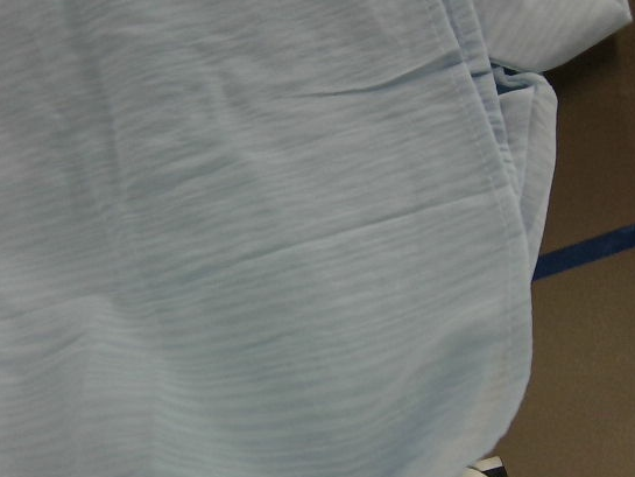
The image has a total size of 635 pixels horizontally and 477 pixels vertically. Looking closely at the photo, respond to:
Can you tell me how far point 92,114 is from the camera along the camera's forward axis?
0.259 meters

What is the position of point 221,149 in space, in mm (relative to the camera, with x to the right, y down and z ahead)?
(-43, -40, 248)

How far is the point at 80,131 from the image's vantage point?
0.262 m

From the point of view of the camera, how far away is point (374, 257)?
0.785ft

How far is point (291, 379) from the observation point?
22.5 cm

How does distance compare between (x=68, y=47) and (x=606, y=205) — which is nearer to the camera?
(x=606, y=205)

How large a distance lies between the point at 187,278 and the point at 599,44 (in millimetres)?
204

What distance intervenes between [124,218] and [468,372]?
0.170 metres

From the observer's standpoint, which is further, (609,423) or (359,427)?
(609,423)

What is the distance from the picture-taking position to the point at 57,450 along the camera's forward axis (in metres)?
0.225

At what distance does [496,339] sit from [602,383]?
71mm

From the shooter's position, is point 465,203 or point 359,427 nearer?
point 359,427

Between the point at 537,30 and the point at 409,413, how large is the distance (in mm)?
166

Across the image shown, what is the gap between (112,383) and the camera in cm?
23.1

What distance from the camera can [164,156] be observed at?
0.251 meters

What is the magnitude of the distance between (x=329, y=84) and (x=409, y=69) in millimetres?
36

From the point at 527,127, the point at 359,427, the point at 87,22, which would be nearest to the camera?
the point at 359,427

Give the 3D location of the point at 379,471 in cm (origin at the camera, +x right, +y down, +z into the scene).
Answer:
(2.3, 8.7, 19.9)

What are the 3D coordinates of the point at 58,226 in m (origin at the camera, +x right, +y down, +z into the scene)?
(-0.125, -0.006, 0.265)

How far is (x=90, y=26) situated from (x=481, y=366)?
228mm

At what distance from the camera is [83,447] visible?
0.730 ft

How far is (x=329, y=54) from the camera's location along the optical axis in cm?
23.9

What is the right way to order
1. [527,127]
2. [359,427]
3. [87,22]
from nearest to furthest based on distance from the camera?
1. [359,427]
2. [527,127]
3. [87,22]
